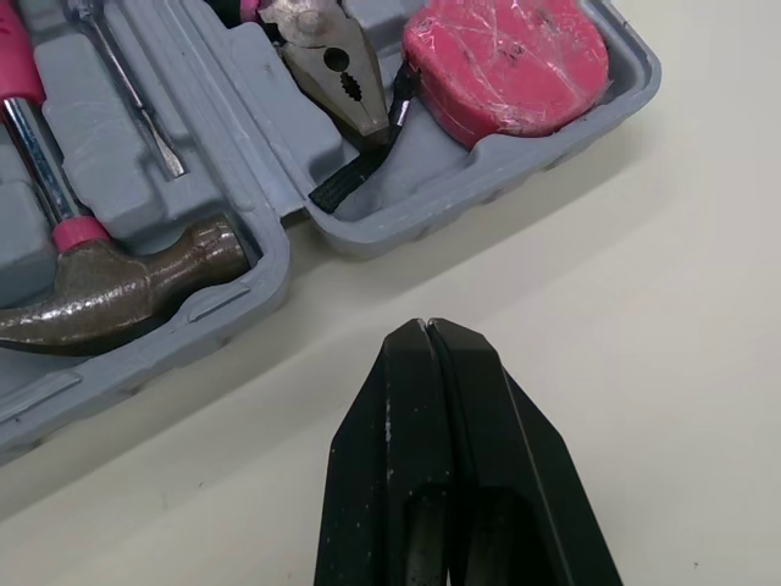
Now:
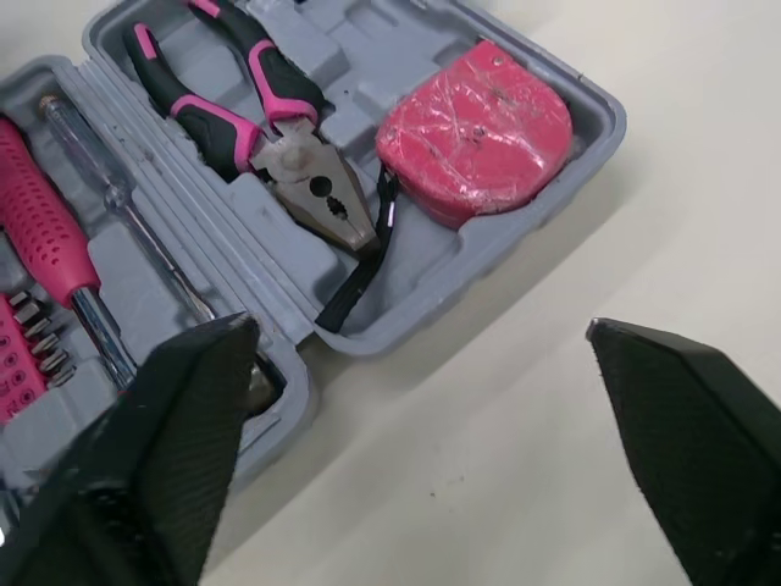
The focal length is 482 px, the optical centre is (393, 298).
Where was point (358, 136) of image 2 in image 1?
[384, 21]
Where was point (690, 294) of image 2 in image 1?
[676, 262]
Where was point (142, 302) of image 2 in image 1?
[97, 132]
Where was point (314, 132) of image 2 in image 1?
[338, 1]
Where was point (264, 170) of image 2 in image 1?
[273, 25]
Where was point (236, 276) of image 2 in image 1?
[222, 128]
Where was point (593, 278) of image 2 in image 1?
[591, 227]
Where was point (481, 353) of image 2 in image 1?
[469, 274]
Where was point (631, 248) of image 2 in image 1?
[632, 206]
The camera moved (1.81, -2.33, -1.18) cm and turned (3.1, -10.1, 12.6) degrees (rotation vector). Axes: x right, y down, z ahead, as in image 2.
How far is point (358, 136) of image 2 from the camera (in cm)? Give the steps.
Match in image 1: (384, 21)
Lens distortion: small
Corrected for the turn = (384, 21) rotated by (-3.1, 10.1, -12.6) degrees = (412, 53)
Shift in y = 53 - 136 = -83 px
Pixels from centre = 53 - 298 = -245 px
Depth = (focal length * move down - pixels from centre * move ahead) / shift = (482 * (-2.33) - (-245) * (-1.18)) / (-83) = (-1123.06 - 289.1) / (-83) = -1412.16 / (-83) = 17.0 cm
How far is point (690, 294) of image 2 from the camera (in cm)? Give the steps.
Match in image 1: (676, 262)
Lens distortion: small
Corrected for the turn = (676, 262) rotated by (-3.1, 10.1, -12.6) degrees = (787, 207)
Shift in x = 787 - 690 = 97 px
Pixels from centre = 787 - 393 = 394 px
Depth = (focal length * move right - pixels from centre * move ahead) / shift = (482 * 1.81 - 394 * (-1.18)) / 97 = (872.42 - (-464.92)) / 97 = 1337.34 / 97 = 13.8 cm
